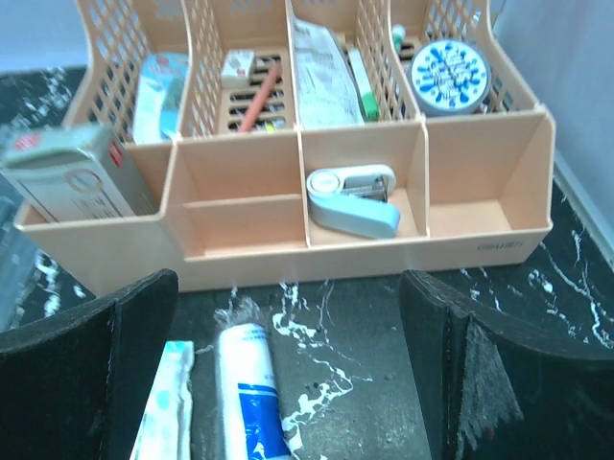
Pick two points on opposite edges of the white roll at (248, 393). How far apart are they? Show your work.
True span ≈ 3.3 cm
Endpoints: (218, 397), (276, 390)
Apparent span = √((276 - 218)² + (397 - 390)²) = 58 px
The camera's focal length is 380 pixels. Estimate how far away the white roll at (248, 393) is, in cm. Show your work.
Distance = focal length · true span / apparent span = 380 · 3.3 / 58 = 21.6 cm
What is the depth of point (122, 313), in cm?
10.1
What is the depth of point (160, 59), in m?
0.409
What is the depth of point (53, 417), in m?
0.074
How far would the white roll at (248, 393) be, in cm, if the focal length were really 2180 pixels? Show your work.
Distance = focal length · true span / apparent span = 2180 · 3.3 / 58 = 124.0 cm
